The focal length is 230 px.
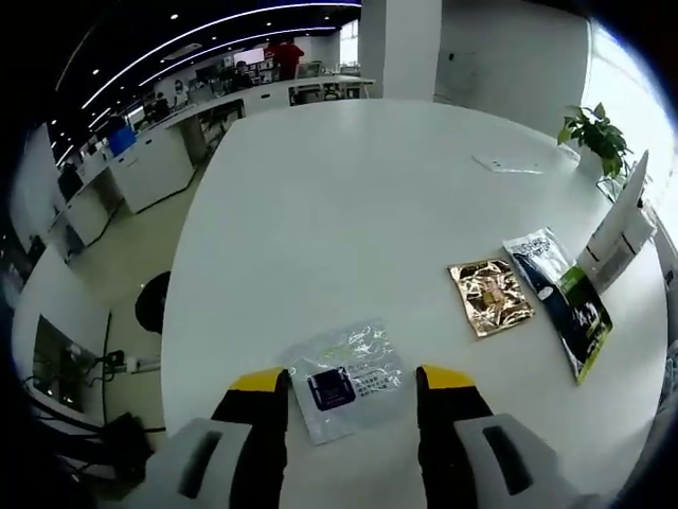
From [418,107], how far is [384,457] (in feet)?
2.693

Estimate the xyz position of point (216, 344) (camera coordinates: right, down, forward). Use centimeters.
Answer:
(-9.6, 5.4, 13.4)

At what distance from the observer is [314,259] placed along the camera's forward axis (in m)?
0.180

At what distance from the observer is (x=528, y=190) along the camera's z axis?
0.268 meters

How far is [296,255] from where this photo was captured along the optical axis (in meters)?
0.184

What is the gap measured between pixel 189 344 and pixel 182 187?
7.796 feet

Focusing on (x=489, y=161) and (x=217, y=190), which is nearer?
(x=217, y=190)

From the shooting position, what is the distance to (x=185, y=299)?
6.12 inches

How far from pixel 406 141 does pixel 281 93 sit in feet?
5.698

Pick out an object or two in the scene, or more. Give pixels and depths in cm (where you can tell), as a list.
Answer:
- dark label (344, 383): 12.2 cm
- small card (509, 163): 32.8 cm
- white table (351, 202): 22.7 cm
- dark-and-green sachet (584, 308)
- gold sachet (489, 297): 14.7 cm
- potted plant (593, 132)

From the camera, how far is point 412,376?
0.403 ft

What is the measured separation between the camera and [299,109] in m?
0.540

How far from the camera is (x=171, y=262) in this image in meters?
1.123

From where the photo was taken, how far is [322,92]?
9.569 feet

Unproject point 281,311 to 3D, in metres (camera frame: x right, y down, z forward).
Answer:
(-0.048, 0.030, 0.152)

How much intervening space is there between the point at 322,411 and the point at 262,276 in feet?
0.367

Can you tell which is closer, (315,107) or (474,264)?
(474,264)

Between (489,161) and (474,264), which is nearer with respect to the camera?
(474,264)
